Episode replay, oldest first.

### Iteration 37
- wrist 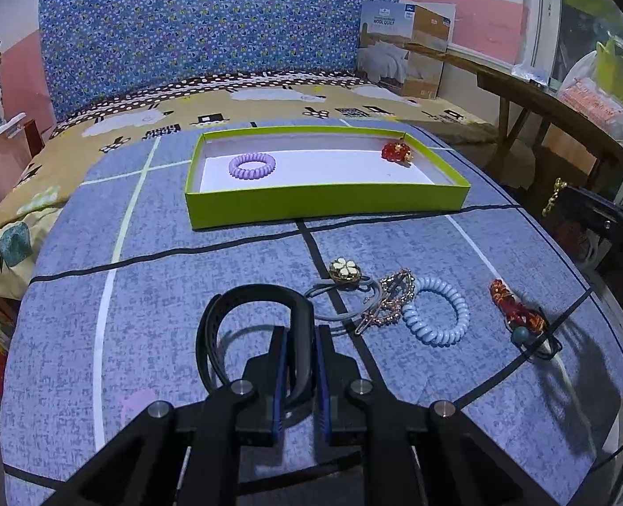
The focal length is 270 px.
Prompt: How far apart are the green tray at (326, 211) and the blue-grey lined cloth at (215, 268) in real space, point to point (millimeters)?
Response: 102 mm

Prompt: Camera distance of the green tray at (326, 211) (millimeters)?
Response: 228 mm

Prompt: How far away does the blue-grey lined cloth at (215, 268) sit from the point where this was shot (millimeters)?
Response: 181 mm

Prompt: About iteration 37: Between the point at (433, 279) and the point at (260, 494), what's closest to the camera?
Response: The point at (260, 494)


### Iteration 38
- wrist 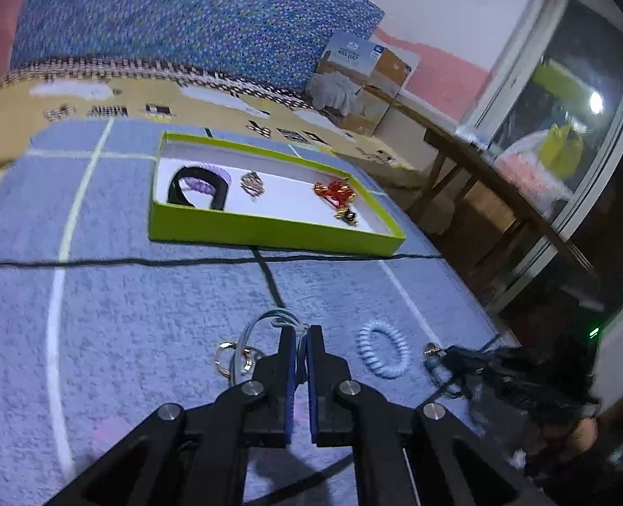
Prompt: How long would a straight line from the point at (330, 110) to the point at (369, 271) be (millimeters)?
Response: 1304 mm

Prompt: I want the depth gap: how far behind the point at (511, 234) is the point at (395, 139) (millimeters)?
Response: 355 mm

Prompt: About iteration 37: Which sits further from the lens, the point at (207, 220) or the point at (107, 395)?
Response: The point at (207, 220)


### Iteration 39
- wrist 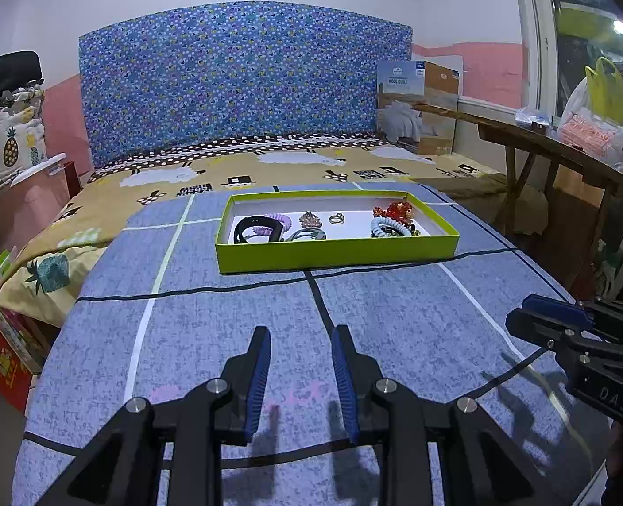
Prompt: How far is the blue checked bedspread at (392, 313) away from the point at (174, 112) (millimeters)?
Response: 1438 mm

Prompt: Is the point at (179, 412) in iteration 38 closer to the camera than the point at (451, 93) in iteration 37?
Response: Yep

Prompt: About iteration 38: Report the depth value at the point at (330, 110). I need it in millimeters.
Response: 1325 mm

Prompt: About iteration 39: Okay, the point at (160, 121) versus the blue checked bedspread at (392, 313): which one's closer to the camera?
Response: The blue checked bedspread at (392, 313)

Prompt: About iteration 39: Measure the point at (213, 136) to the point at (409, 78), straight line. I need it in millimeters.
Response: 1079 mm

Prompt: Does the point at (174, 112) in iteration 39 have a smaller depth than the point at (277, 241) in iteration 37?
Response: Nope

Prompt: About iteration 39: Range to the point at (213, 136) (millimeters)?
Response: 1294 mm

